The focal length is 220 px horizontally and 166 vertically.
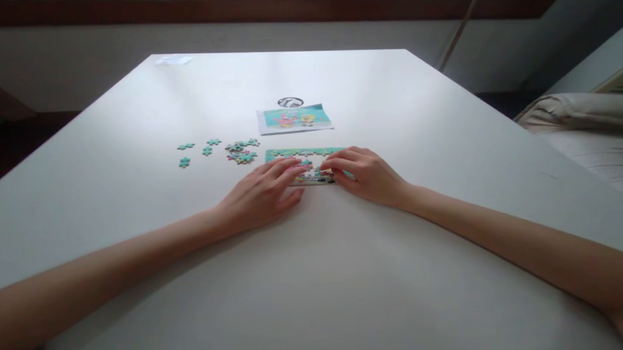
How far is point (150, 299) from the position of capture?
219mm

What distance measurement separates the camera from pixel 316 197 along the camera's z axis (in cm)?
29.5

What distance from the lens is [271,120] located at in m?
0.450

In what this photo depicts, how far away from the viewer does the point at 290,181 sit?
282mm

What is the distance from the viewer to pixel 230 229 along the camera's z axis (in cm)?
24.8

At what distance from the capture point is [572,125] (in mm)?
1130

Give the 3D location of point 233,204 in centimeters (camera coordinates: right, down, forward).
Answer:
(-9.2, 4.5, 25.6)

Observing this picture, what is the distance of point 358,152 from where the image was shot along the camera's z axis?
30.9 cm

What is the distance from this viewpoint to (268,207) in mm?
266

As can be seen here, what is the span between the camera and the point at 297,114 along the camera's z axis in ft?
1.523
